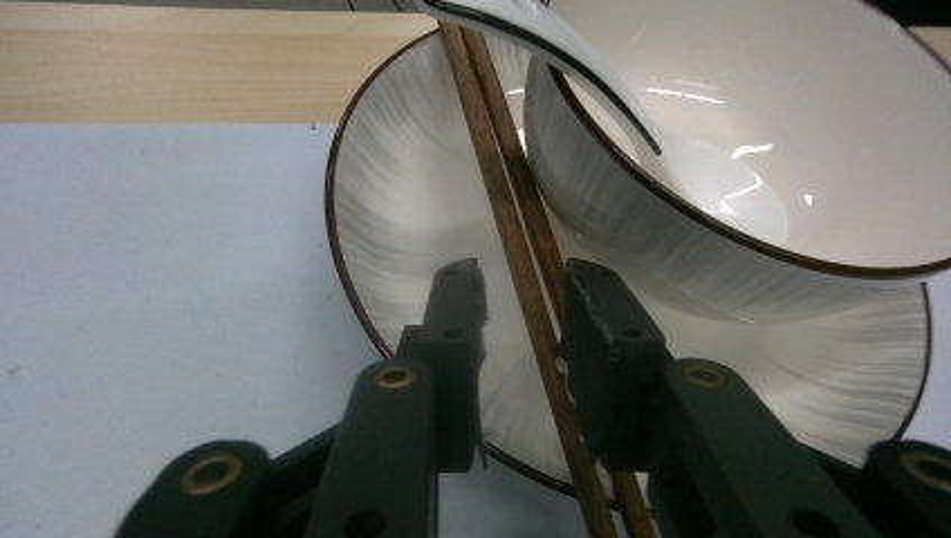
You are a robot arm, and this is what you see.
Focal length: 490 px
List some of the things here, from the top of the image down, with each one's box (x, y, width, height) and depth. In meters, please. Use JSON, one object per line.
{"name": "white ceramic bowl", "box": [525, 0, 426, 321], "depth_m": 0.144}
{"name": "brown wooden chopstick", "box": [440, 22, 177, 516], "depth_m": 0.099}
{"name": "brown wooden chopstick", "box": [462, 29, 193, 509], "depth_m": 0.099}
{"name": "white plate", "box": [325, 36, 606, 446], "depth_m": 0.157}

